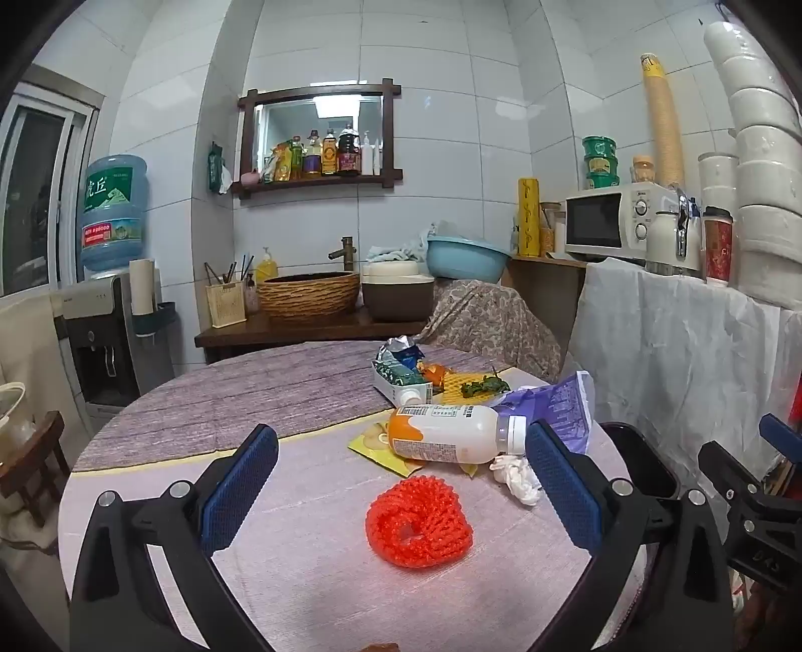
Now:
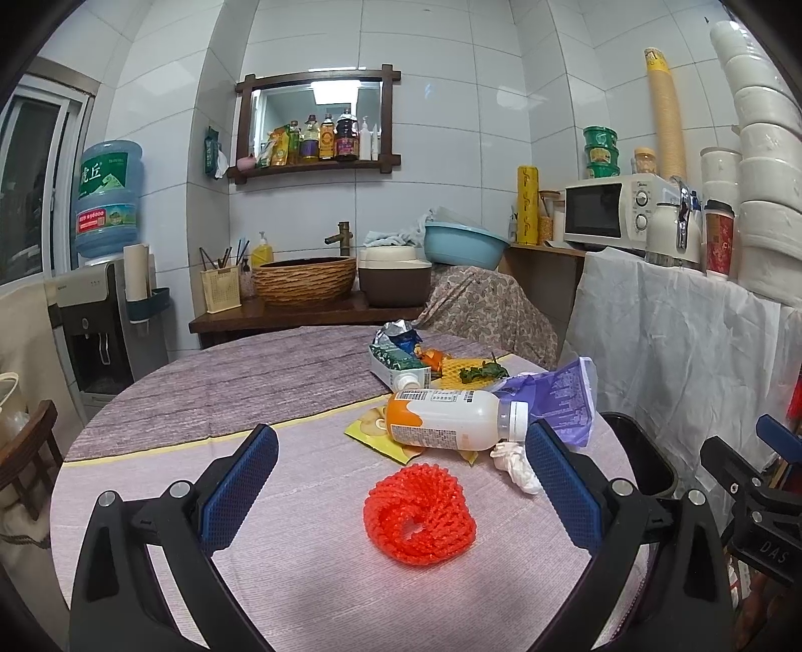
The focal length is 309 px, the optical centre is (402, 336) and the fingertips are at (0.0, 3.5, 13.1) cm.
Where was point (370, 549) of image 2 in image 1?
[372, 558]
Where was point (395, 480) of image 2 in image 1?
[394, 491]
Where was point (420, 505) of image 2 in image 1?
[418, 513]
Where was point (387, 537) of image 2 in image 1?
[385, 541]
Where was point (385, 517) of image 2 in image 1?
[384, 523]
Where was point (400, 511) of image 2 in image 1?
[398, 517]
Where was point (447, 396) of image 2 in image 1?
[447, 411]
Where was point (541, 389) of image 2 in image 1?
[540, 403]
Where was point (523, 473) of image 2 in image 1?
[521, 485]
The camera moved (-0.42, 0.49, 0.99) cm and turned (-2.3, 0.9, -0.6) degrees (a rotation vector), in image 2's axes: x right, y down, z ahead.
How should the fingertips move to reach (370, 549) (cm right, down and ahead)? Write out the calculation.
Match in image 1: (372, 558)
Lens distortion: too large to triangulate
Estimated depth ~ 19.7 cm
Right of the camera ~ -2.5 cm
Down from the camera ~ 16.4 cm
From the fingertips = (right, down, depth) - fingertips = (-2.5, 16.4, 19.7) - (0.0, 3.5, 13.1) = (-2.5, 12.9, 6.6) cm
Between the fingers? no
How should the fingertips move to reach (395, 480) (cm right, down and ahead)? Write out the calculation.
Match in image 1: (394, 491)
Lens distortion: small
With the camera's turn undone = (394, 491) rotated by (2.3, -0.9, 0.6) degrees = (388, 476)
Shift in x = 388 - 395 = -7 px, too small to triangulate
Estimated depth ~ 22.1 cm
Right of the camera ~ -0.5 cm
Down from the camera ~ 11.1 cm
From the fingertips = (right, down, depth) - fingertips = (-0.5, 11.1, 22.1) - (0.0, 3.5, 13.1) = (-0.5, 7.6, 9.0) cm
Between the fingers? no
